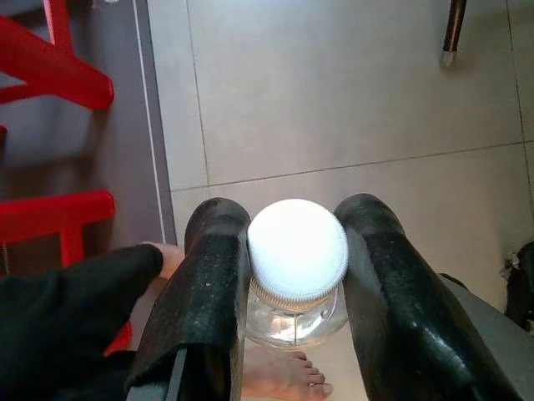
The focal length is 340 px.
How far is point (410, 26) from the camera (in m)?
0.644
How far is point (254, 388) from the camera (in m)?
0.540
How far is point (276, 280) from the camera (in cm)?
8.2
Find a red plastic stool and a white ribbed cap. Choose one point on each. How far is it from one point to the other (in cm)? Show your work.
Red plastic stool: pixel (65, 220), depth ≈ 63.0 cm
White ribbed cap: pixel (297, 240), depth ≈ 8.4 cm
Offset in the image plane ≈ 39.0 cm
Depth offset = 63.0 - 8.4 = 54.6 cm
Total distance = sqrt(offset in the image plane^2 + depth offset^2) = sqrt(39.0^2 + 54.6^2) = 67.1 cm
